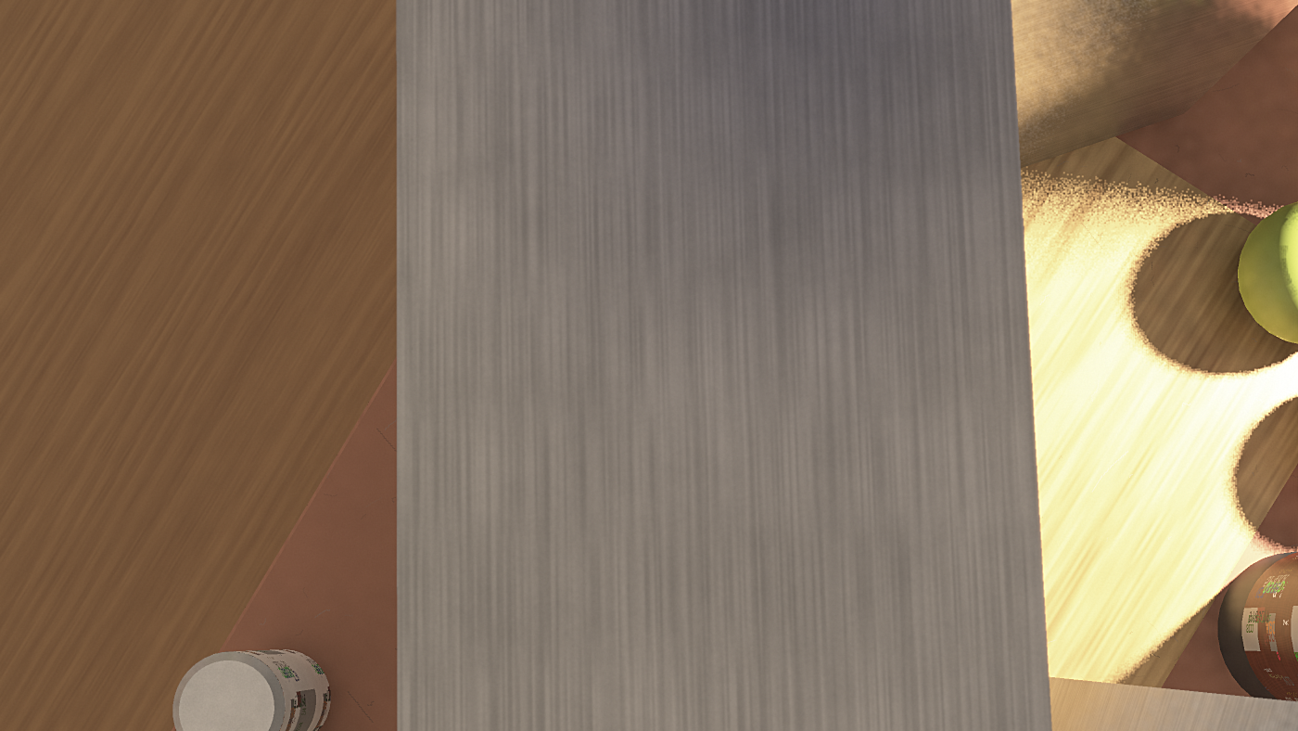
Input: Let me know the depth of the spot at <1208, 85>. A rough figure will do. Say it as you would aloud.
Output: thirty-eight inches
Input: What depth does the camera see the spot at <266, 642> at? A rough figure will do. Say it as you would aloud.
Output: thirty-eight inches
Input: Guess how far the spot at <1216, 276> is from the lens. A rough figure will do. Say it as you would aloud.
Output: thirty-nine inches
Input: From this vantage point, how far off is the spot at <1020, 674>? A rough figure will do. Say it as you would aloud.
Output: seventeen inches
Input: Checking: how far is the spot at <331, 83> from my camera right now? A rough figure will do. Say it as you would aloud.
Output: sixty-six inches
